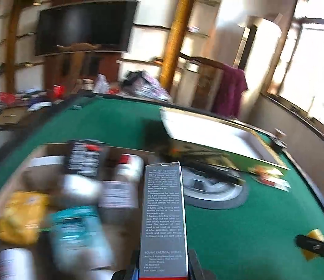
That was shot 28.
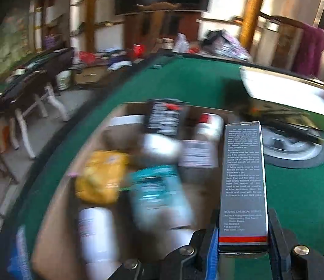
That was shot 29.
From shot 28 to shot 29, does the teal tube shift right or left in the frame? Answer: Right.
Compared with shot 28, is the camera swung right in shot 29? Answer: No.
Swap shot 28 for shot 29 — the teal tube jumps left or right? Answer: Right.
